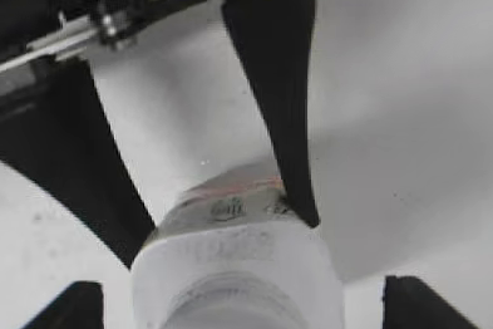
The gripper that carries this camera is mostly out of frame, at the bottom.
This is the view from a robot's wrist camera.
**Question:** Moving forward 2.9 cm along where it's aimed, does the hand stay short of the bottle at pixel (x=240, y=302)? True or false?
**Answer:** False.

